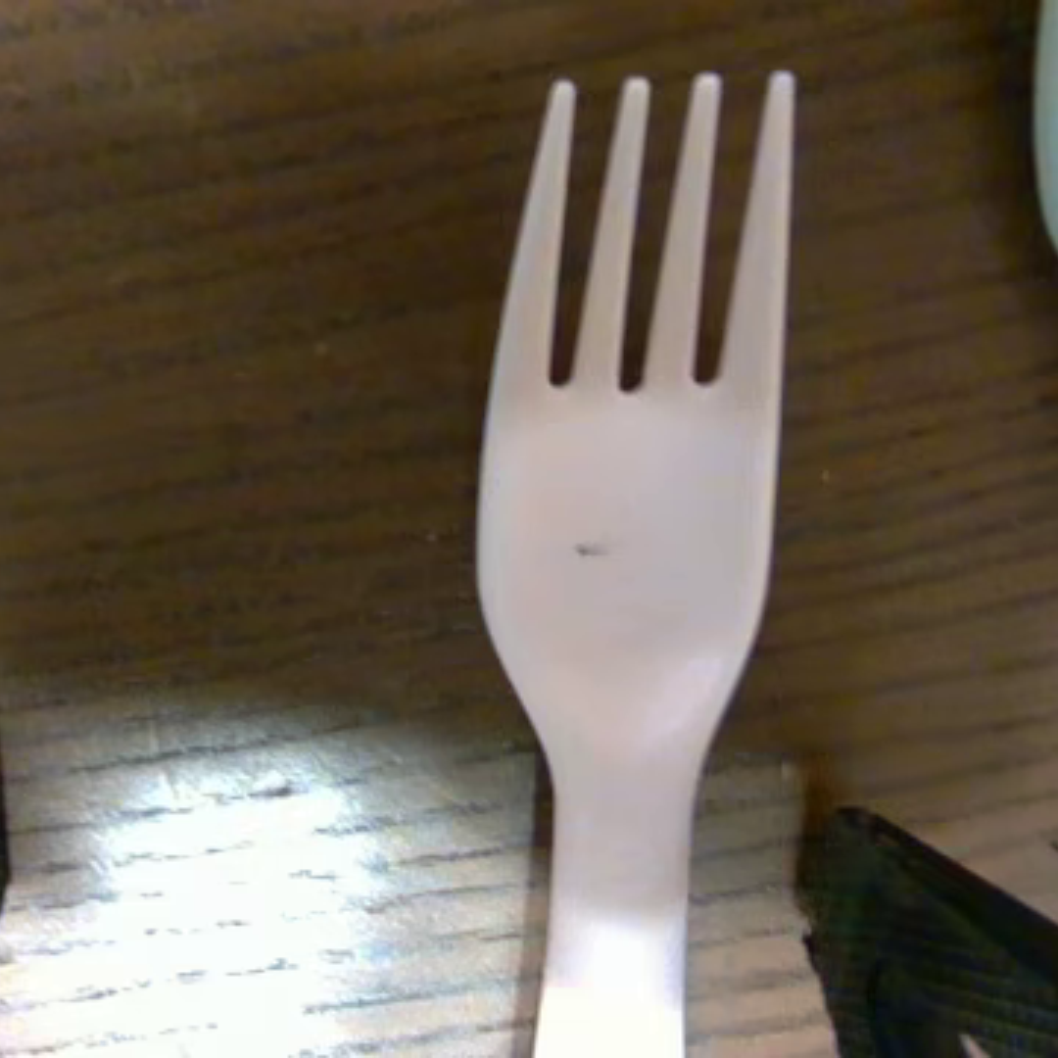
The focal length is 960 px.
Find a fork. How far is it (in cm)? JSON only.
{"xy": [630, 471], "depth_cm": 8.6}
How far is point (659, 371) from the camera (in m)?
0.083
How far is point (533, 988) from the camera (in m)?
0.101
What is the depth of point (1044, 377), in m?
0.084
